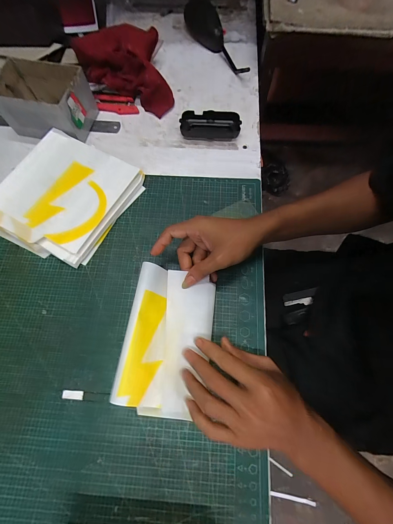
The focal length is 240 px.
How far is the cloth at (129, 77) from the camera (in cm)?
49.1
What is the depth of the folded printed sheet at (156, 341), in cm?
31.4
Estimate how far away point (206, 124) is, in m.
0.45
